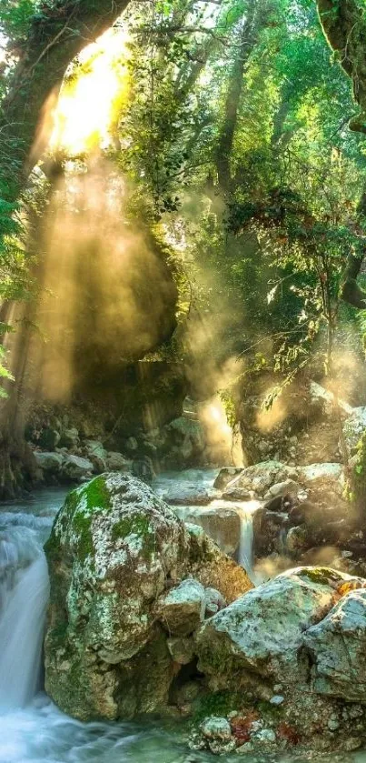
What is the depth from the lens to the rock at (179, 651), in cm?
555.5
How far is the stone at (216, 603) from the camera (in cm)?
608.2
